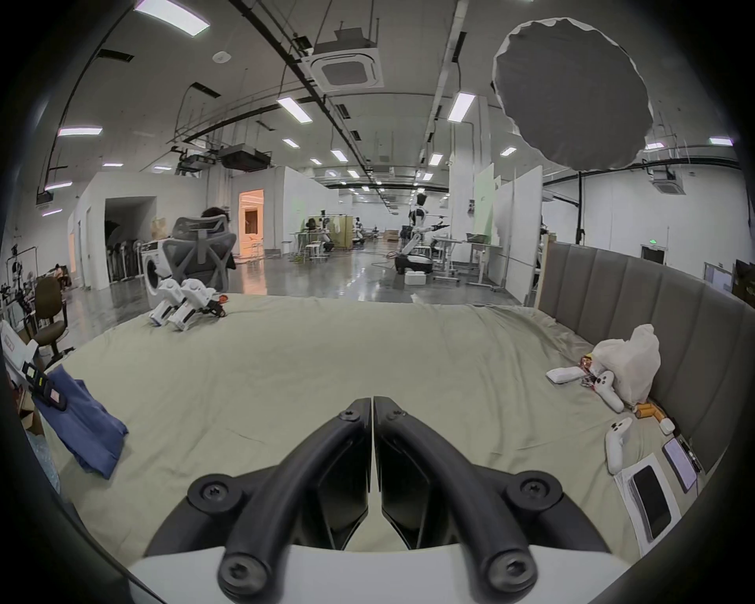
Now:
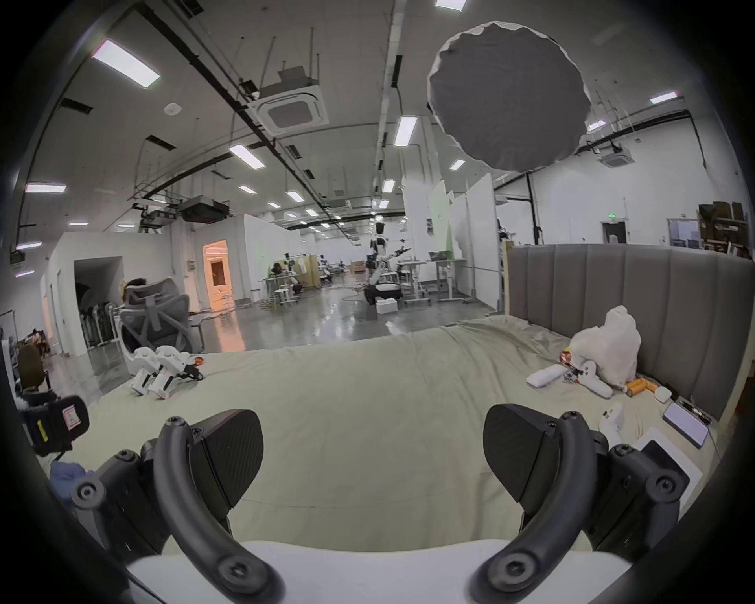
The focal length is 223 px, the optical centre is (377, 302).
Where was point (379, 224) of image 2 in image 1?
[420, 196]
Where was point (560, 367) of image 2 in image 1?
[579, 370]
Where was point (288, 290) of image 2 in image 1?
[319, 246]
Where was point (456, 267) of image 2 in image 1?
[491, 254]
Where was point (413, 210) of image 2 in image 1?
[456, 189]
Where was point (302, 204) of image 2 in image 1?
[345, 164]
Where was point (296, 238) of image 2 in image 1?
[334, 197]
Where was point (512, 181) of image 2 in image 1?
[562, 180]
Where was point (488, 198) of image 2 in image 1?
[536, 191]
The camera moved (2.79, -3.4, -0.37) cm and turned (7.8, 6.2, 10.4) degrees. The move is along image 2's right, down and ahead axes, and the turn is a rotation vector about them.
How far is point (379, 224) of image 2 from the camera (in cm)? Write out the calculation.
Match in image 1: (420, 196)
Lens distortion: too large to triangulate
Estimated depth ≈ 414.4 cm
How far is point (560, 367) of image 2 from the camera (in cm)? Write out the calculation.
Match in image 1: (579, 370)
Lens distortion: too large to triangulate
Estimated depth ≈ 48.1 cm
